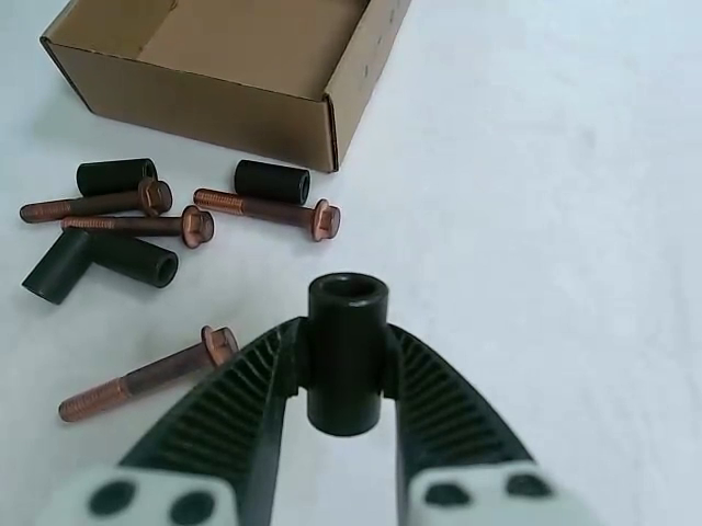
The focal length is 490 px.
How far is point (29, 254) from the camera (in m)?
0.24
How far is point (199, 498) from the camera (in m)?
0.07
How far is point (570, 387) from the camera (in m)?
0.20
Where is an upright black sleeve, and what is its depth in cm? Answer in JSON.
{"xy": [348, 302], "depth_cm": 12.8}
